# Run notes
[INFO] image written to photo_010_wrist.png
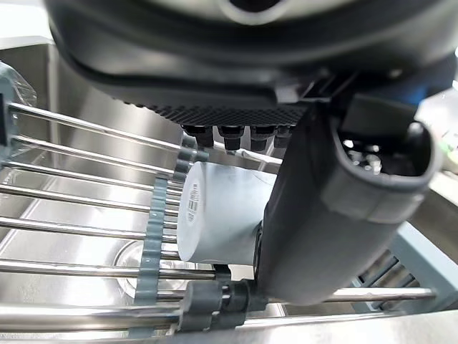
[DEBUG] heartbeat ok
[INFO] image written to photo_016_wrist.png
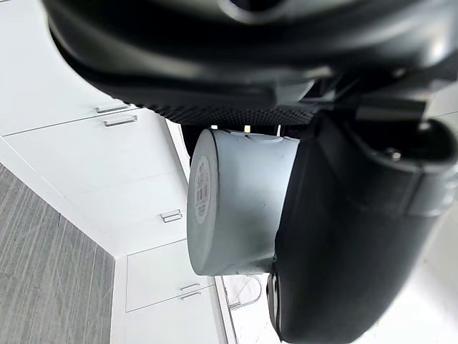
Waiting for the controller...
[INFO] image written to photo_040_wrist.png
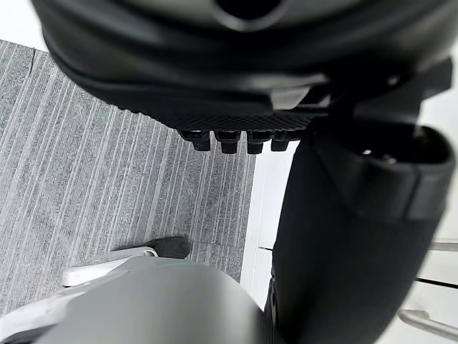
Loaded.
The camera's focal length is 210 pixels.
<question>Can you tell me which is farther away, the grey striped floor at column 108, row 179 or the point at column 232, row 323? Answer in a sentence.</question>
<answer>In terms of distance to the camera, between the grey striped floor at column 108, row 179 and the point at column 232, row 323 the larger belongs to the grey striped floor at column 108, row 179.</answer>
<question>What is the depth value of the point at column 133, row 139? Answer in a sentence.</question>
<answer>The point at column 133, row 139 is at a depth of 59.8 centimeters.</answer>
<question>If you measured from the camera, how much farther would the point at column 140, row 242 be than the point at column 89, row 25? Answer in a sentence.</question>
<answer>The point at column 140, row 242 is more remote from the camera than the point at column 89, row 25 by 52.2 centimeters.</answer>
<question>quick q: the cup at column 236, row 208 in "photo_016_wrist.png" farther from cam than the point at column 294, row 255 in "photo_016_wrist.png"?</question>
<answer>yes</answer>
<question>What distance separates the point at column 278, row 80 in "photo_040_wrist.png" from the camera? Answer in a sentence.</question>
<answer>From where the picture was taken, the point at column 278, row 80 in "photo_040_wrist.png" is about 5.3 centimeters away.</answer>
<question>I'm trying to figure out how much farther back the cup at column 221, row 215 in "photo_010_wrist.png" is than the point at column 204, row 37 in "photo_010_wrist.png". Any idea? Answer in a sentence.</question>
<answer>Subtracting the depth of the point at column 204, row 37 in "photo_010_wrist.png" from that of the cup at column 221, row 215 in "photo_010_wrist.png" gives 6.5 centimeters.</answer>
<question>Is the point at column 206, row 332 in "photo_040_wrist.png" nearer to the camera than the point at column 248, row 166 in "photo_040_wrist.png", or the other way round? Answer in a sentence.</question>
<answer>Checking the point at column 248, row 166 in "photo_040_wrist.png" against the point at column 206, row 332 in "photo_040_wrist.png", the one with less depth is the point at column 206, row 332 in "photo_040_wrist.png".</answer>
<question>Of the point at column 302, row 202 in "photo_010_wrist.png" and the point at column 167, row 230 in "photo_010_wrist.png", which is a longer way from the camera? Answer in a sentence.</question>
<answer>From the camera's viewpoint, the farther of the point at column 302, row 202 in "photo_010_wrist.png" and the point at column 167, row 230 in "photo_010_wrist.png" is the point at column 167, row 230 in "photo_010_wrist.png".</answer>
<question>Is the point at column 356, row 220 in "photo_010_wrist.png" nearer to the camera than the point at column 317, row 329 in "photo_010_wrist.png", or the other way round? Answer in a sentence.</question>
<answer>The point at column 317, row 329 in "photo_010_wrist.png" and the point at column 356, row 220 in "photo_010_wrist.png" differ in depth, and the closer of them is the point at column 356, row 220 in "photo_010_wrist.png".</answer>
